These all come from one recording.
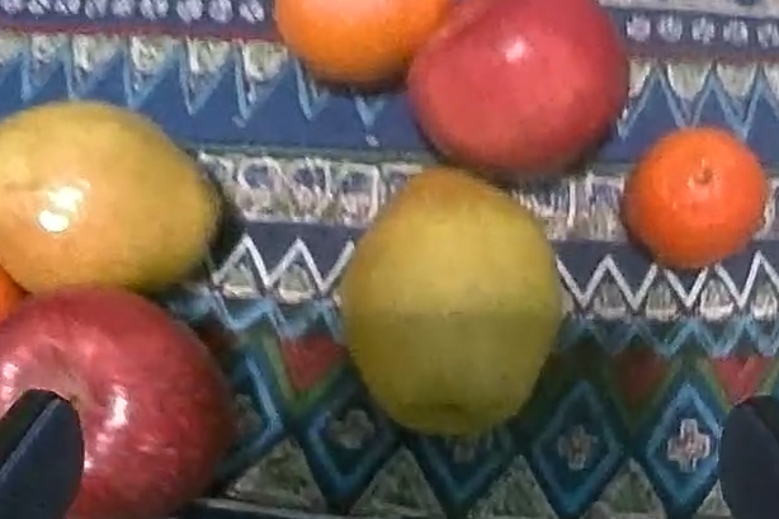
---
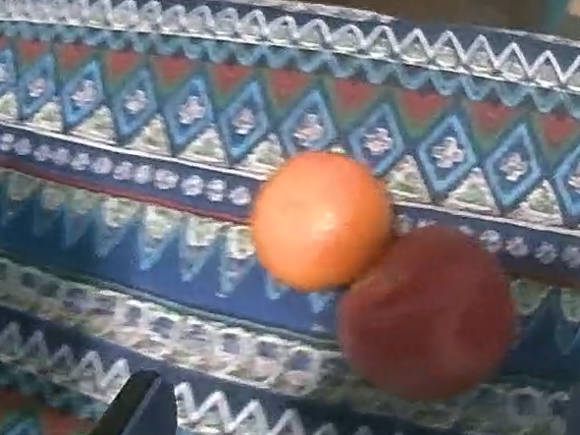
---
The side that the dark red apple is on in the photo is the right.
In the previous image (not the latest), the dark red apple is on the left.
